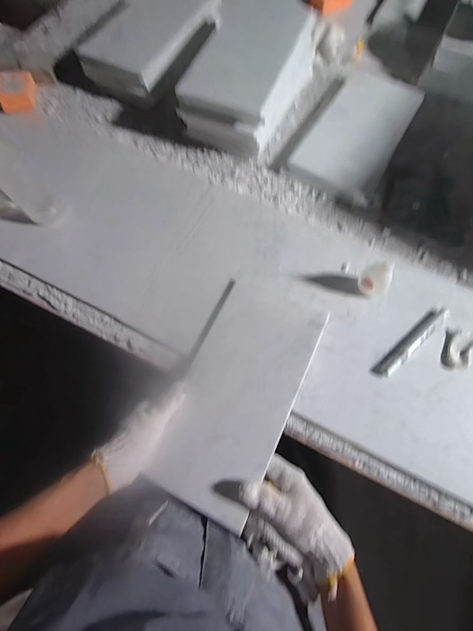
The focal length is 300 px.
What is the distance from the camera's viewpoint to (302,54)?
0.615m

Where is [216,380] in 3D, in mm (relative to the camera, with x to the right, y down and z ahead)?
(-28, 93, 433)

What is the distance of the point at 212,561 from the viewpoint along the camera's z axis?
32.5 cm

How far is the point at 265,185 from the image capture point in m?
0.576

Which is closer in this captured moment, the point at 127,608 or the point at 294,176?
the point at 127,608

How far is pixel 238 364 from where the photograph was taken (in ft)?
1.440

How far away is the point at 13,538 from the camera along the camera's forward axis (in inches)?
12.19

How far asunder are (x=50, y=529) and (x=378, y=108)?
0.859 meters

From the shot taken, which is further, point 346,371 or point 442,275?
point 442,275

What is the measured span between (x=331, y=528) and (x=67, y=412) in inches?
39.47

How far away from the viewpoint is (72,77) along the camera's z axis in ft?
2.178

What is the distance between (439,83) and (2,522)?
1.031 m

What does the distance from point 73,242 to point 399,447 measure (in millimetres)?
597

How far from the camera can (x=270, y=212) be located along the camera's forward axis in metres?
0.553

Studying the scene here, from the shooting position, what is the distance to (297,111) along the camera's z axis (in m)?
0.644

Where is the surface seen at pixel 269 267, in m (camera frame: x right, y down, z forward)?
(0.056, -0.082, 0.518)

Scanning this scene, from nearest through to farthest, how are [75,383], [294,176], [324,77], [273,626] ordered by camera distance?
[273,626] → [294,176] → [324,77] → [75,383]

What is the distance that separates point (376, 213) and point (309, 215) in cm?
12.0

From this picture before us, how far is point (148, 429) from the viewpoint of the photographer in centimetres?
37.9

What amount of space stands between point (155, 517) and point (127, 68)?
2.462 feet

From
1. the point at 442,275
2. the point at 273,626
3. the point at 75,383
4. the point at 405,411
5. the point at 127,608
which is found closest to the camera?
the point at 127,608

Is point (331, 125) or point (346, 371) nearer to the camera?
point (346, 371)

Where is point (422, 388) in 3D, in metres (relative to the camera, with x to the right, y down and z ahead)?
(0.267, 0.104, 0.437)
